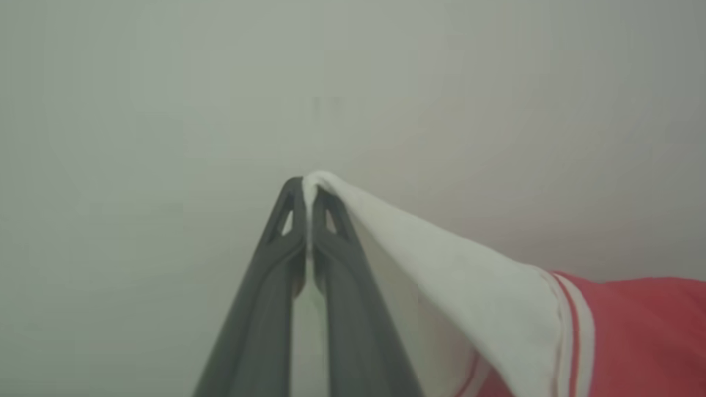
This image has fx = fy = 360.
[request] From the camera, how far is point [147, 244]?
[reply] 296 millimeters
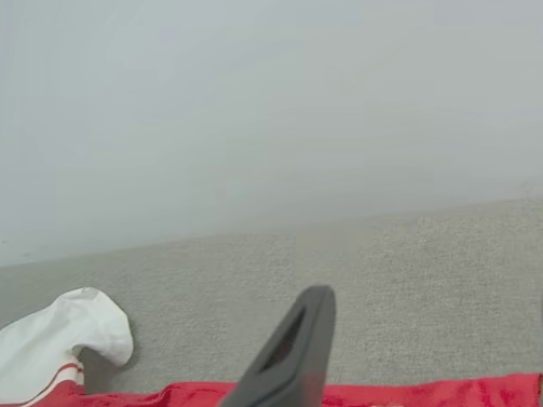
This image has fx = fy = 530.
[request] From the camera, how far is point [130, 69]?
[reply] 681 millimeters
